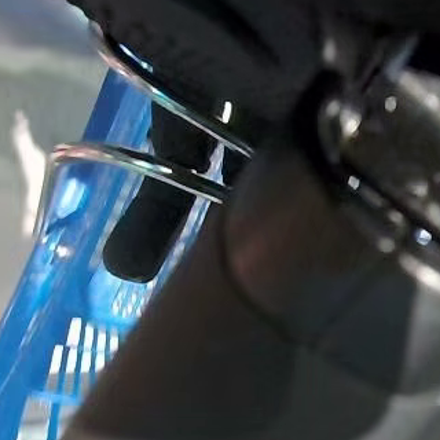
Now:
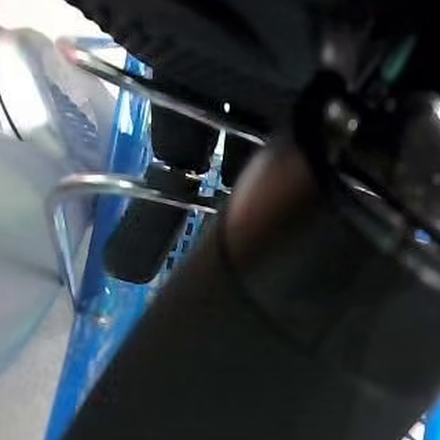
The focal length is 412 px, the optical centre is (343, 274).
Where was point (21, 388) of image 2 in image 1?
[7, 245]
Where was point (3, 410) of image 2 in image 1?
out of view
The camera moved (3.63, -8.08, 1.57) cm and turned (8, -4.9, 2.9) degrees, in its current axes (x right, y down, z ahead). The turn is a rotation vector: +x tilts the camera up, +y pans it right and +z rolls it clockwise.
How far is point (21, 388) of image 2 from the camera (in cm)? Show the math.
In image 1: (7, 245)
Lens distortion: small
Without the rotation = (7, 245) rotated by (-8, 4.9, -2.9) degrees = (62, 318)
Shift in y = 318 − 388 = -70 px
Pixels from centre = 318 − 274 = 44 px
Depth = (focal length × move down − pixels from centre × move ahead) ÷ shift = (412 × (-8.08) − 44 × 1.57) ÷ (-70) = (-3328.96 − 69.08) ÷ (-70) = -3398.04 ÷ (-70) = 48.5 cm
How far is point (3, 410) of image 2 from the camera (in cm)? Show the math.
In image 1: out of view, so can't triangulate
Estimated depth ≈ 48.6 cm
